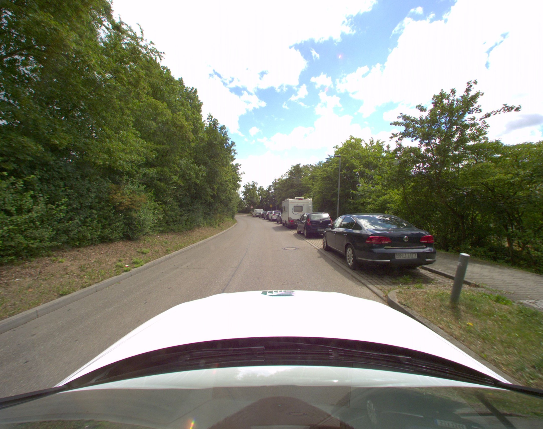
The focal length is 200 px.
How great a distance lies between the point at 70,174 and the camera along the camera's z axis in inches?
208

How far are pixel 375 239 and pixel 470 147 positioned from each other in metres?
6.21

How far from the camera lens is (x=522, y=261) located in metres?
6.54

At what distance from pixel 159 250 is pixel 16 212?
3602 mm

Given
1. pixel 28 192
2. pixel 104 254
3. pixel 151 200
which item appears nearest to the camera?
pixel 28 192

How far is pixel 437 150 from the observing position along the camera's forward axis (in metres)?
7.36

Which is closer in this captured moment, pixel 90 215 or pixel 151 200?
pixel 90 215

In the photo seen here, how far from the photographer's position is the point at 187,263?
20.8 ft

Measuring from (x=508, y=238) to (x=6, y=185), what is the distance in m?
13.3

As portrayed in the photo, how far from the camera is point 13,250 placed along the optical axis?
4176mm

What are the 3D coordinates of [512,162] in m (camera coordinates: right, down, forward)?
(7.43, -1.56, 6.36)

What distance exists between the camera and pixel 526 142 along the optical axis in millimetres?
6363

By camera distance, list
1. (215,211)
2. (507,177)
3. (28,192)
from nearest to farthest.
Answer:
(28,192) → (507,177) → (215,211)

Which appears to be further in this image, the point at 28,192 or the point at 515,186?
the point at 515,186

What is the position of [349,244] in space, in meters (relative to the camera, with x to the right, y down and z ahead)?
(2.04, 0.85, 5.62)

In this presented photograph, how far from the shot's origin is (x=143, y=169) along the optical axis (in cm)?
836

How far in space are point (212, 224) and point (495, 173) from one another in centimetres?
1727

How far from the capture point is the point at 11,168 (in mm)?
4224

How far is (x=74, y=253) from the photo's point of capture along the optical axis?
17.3 feet

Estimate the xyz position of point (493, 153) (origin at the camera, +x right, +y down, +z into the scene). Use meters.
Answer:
(7.34, -1.98, 6.85)

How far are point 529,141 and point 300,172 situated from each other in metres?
38.3

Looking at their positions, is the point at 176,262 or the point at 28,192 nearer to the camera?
the point at 28,192

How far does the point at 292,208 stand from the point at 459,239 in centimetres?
1148
